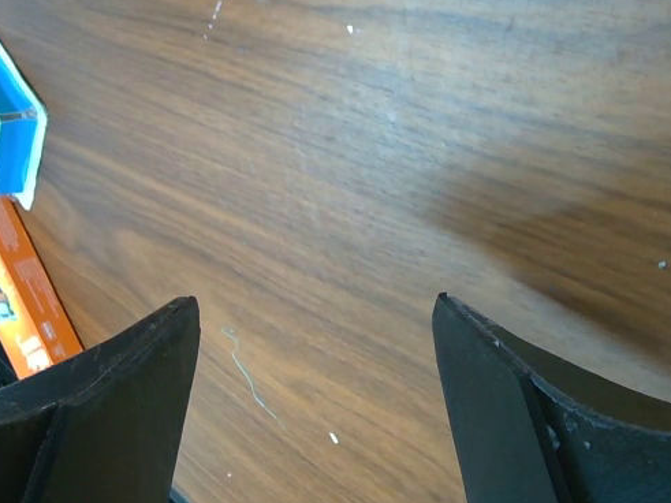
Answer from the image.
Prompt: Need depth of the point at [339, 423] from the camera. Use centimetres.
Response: 24.3 centimetres

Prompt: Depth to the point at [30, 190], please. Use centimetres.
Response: 36.7 centimetres

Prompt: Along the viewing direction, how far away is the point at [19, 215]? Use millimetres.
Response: 399 millimetres

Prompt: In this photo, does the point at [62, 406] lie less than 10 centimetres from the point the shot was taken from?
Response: yes

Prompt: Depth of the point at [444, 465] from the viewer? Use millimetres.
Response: 212 millimetres

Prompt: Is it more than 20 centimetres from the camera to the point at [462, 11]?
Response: no

